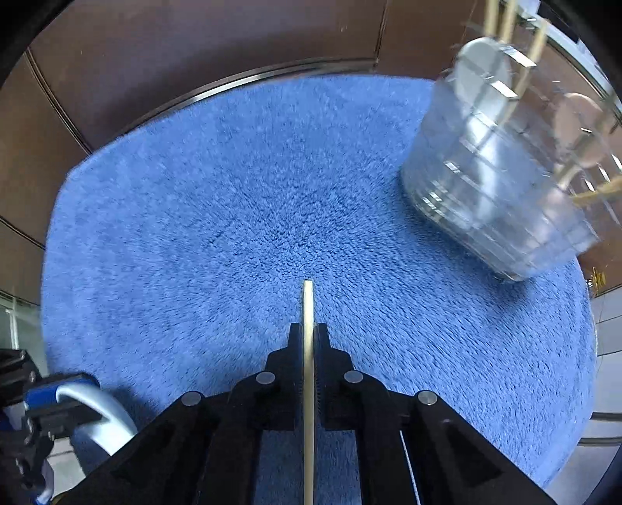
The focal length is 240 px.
the wooden chopstick seen at [307, 310] distance to camera = 127 mm
point [423, 262] distance to camera = 142 mm
point [455, 140] distance to camera = 101 mm
point [489, 251] distance to camera = 134 mm
